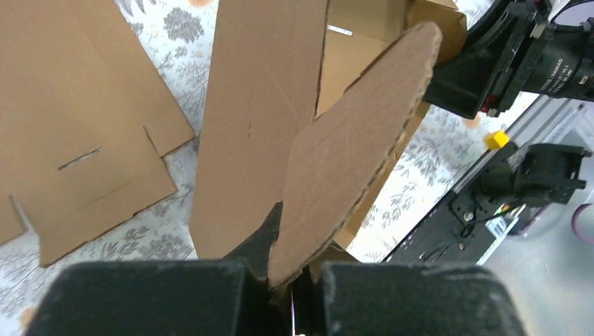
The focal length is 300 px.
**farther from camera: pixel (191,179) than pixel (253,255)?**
Yes.

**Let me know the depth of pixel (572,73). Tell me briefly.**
Somewhere near 0.247 metres.

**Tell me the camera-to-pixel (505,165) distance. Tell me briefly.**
I'd estimate 0.525 metres.

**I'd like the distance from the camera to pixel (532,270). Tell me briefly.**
0.542 metres or so.

